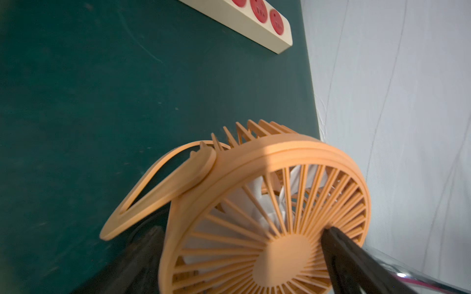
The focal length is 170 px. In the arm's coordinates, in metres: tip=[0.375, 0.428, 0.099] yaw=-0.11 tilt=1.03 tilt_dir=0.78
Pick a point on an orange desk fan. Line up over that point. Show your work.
Orange desk fan: pixel (241, 244)
Spot straight below the gripper: (241, 237)
Offset right in the image ≈ -0.011 m
Offset up in the image ≈ 0.001 m
Image right, in the arm's axes = (cos(yaw), sin(yaw)) = (cos(-0.11), sin(-0.11)) = (0.994, -0.110)
Image up, in the arm's axes = (-sin(yaw), cos(yaw)) = (0.110, 0.994)
Move = offset right × image right + offset up × image up = -0.011 × (0.994, -0.110) + 0.001 × (0.110, 0.994) = (-0.011, 0.002) m
Goal = tip + move = (0.375, 0.428) + (-0.011, 0.002) = (0.364, 0.430) m
Distance to move = √((-0.011)² + 0.002²) = 0.011 m
Lined up already (within 0.02 m)? 0.011 < 0.02, so yes
